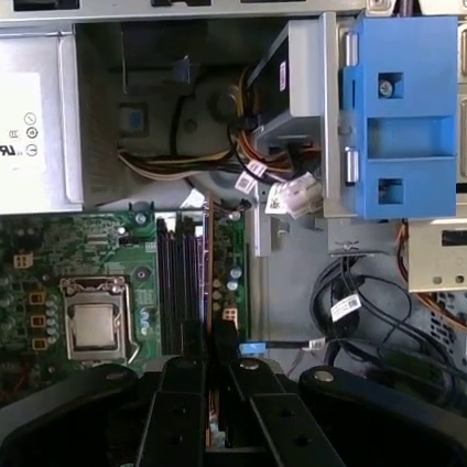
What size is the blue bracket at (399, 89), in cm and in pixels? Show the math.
Physical size ≈ 8.1 cm
Edges: (399, 18), (399, 217)
Size in the image = 217 - 18 = 199 px
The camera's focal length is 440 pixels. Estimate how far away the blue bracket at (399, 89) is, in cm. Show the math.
Distance from the camera = focal length * physical size / size in the image = 440 * 8.1 / 199 = 17.9 cm
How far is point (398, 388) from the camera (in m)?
0.328
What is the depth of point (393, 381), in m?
0.331
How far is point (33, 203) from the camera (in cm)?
19.3
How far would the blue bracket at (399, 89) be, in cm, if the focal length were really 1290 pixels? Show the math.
Distance from the camera = focal length * physical size / size in the image = 1290 * 8.1 / 199 = 52.5 cm
